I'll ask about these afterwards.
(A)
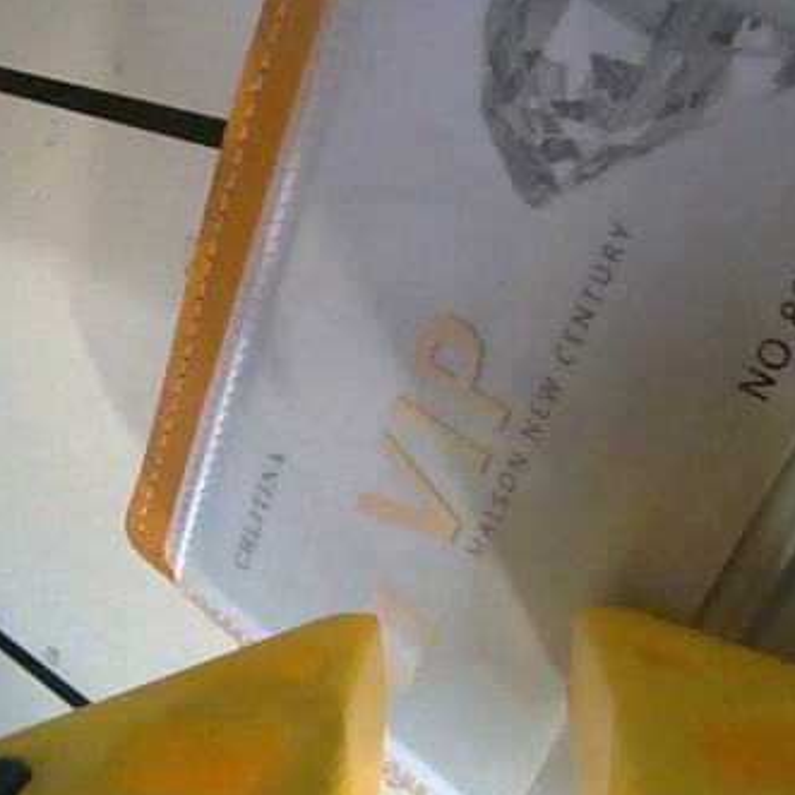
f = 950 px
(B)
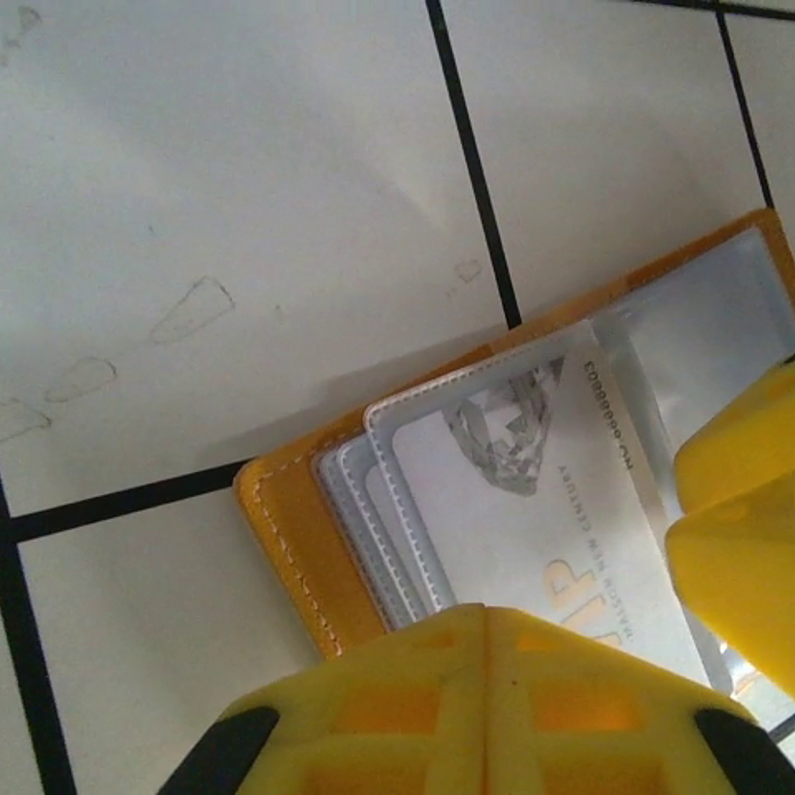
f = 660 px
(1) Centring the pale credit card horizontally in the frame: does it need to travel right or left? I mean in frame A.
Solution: left
